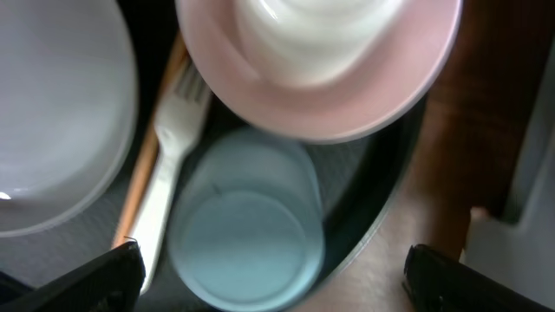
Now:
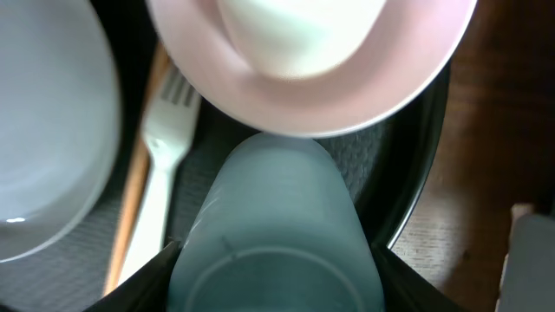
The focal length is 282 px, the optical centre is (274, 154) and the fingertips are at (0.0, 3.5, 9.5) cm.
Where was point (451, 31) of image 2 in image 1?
[431, 56]
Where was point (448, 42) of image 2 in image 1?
[429, 65]
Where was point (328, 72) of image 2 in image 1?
[326, 85]
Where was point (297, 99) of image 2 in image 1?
[298, 107]
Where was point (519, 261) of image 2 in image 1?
[475, 257]
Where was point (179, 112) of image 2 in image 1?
[190, 107]
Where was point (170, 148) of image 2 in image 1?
[178, 139]
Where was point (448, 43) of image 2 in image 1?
[429, 66]
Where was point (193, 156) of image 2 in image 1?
[198, 148]
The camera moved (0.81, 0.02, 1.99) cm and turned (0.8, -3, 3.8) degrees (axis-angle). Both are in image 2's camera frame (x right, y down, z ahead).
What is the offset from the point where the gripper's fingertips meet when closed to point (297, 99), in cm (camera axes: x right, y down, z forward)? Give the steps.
In image 1: (298, 107)
Lens distortion: small
Corrected for the turn = (298, 107) rotated by (-0.8, 3, -3.8) degrees = (310, 109)
Shift in x = 310 - 297 = 13 px
Pixels from centre = 310 - 274 = 36 px
Depth = (focal length * move right - pixels from centre * move ahead) / shift = (282 * 0.81 - 36 * 1.99) / 13 = (228.42 - 71.64) / 13 = 156.78 / 13 = 12.1 cm
Right of the camera = (x - centre x) * depth / focal length = (297 - 274) * 12.1 / 282 = 1.0 cm
Down from the camera = (y - centre y) * depth / focal length = (99 - 154) * 12.1 / 282 = -2.4 cm
Offset = (right, down, depth) - fingertips = (1.0, -2.4, 12.1) - (0.0, 3.5, 9.5) = (1.0, -5.9, 2.6) cm
Between the fingers? no
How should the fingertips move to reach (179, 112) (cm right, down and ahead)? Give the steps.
In image 1: (190, 107)
Lens distortion: small
Corrected for the turn = (190, 107) rotated by (-0.8, 3, -3.8) degrees = (203, 117)
Shift in x = 203 - 179 = 24 px
Pixels from centre = 203 - 274 = -71 px
Depth = (focal length * move right - pixels from centre * move ahead) / shift = (282 * 0.81 - (-71) * 1.99) / 24 = (228.42 - (-141.29)) / 24 = 369.71 / 24 = 15.4 cm
Right of the camera = (x - centre x) * depth / focal length = (179 - 274) * 15.4 / 282 = -5.2 cm
Down from the camera = (y - centre y) * depth / focal length = (112 - 154) * 15.4 / 282 = -2.3 cm
Offset = (right, down, depth) - fingertips = (-5.2, -2.3, 15.4) - (0.0, 3.5, 9.5) = (-5.2, -5.8, 5.9) cm
Between the fingers? no
